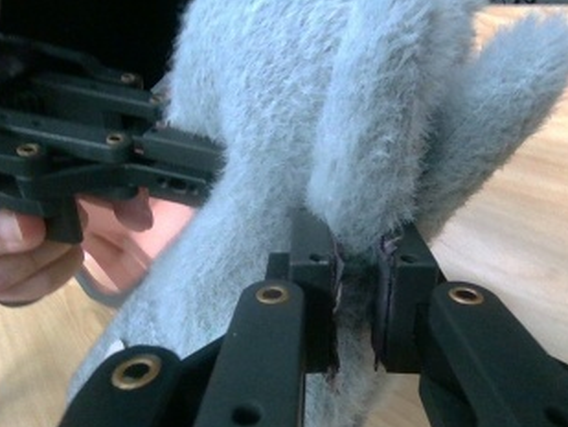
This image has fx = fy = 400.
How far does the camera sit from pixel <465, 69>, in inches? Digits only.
3.5
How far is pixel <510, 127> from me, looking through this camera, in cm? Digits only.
8.4
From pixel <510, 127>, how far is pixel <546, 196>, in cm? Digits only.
21.2
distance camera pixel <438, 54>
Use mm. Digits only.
81
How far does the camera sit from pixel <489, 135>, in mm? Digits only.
85
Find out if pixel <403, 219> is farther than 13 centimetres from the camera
no
